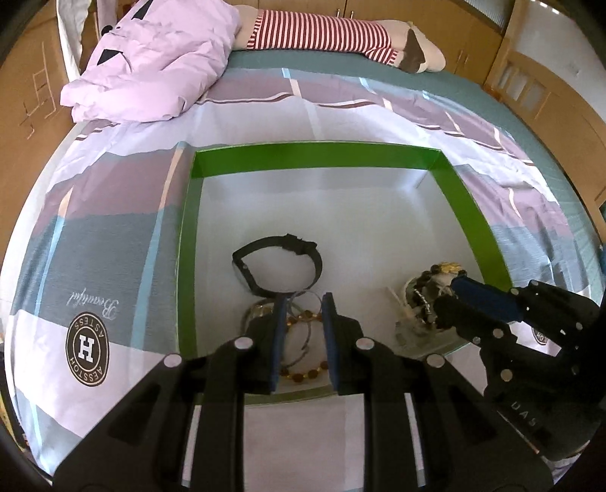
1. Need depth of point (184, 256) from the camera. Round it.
I'd say 15 cm.
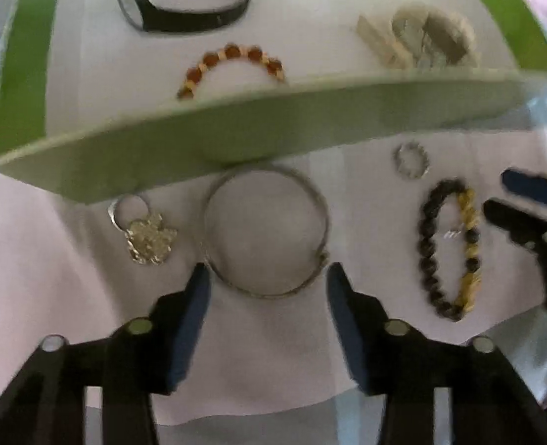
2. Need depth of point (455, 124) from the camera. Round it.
I'd say 16 cm.
